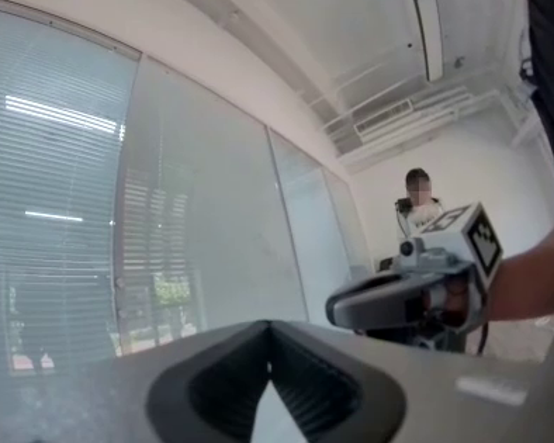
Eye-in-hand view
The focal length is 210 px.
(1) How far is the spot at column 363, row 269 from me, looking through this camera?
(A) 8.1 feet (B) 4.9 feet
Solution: (A)
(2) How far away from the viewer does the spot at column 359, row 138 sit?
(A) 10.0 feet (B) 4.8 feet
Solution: (A)
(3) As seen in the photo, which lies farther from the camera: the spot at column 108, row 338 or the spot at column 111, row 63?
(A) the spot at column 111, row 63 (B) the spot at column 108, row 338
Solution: (A)
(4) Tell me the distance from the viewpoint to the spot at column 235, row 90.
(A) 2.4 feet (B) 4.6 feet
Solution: (B)
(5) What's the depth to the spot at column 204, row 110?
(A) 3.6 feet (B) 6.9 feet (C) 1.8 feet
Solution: (A)
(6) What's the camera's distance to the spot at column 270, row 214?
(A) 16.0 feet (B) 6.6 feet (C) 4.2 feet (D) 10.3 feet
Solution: (C)
